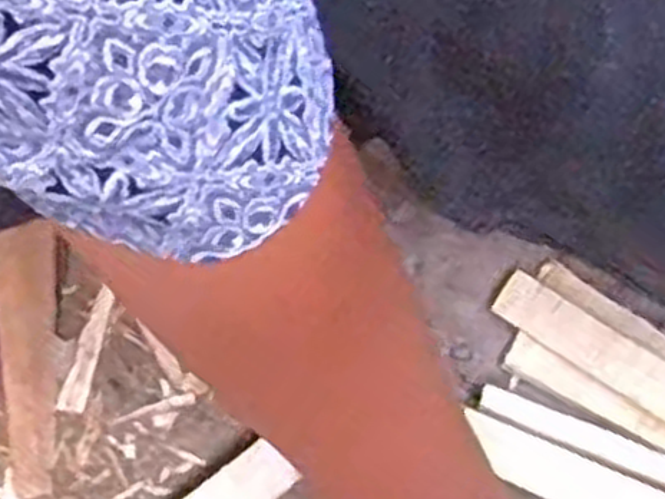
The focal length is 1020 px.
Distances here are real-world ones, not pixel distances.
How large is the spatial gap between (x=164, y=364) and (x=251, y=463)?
86mm

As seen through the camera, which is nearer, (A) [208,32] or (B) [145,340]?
(A) [208,32]

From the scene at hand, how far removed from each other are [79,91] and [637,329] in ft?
1.23

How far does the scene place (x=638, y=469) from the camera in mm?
496

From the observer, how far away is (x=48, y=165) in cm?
22.6

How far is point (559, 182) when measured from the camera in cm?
39.4

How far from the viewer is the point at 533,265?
1.776 ft

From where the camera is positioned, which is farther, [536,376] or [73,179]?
[536,376]

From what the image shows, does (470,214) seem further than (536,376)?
No

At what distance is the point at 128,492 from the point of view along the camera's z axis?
520 mm

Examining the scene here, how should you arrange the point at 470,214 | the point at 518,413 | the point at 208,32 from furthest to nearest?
the point at 518,413 > the point at 470,214 > the point at 208,32

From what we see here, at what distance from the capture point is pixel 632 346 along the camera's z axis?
50.5 cm

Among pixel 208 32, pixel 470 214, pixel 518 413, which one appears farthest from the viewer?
pixel 518 413

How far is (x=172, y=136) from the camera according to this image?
22.6cm

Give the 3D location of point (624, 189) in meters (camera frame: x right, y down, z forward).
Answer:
(0.113, -0.023, 0.390)

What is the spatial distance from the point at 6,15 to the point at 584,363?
1.258ft

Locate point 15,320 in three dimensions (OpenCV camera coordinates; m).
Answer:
(-0.166, 0.037, 0.543)

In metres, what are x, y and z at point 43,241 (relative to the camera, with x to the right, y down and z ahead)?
(-0.153, -0.004, 0.552)

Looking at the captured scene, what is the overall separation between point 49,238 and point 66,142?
34.4 centimetres

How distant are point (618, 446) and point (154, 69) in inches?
14.22

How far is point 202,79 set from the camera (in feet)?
0.73

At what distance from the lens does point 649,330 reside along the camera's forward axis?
0.52m
